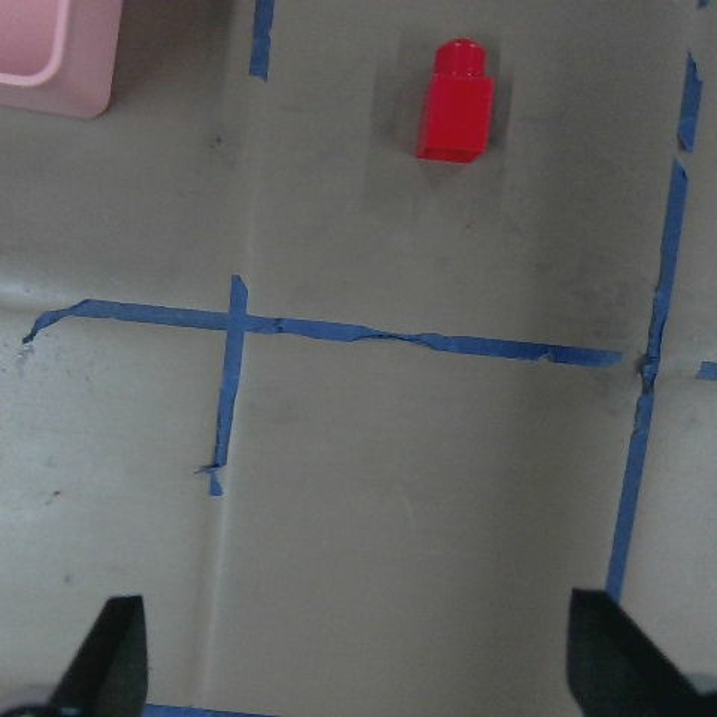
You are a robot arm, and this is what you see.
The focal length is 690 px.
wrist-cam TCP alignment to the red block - right: 65 mm, up: 156 mm
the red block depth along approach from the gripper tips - 207 mm
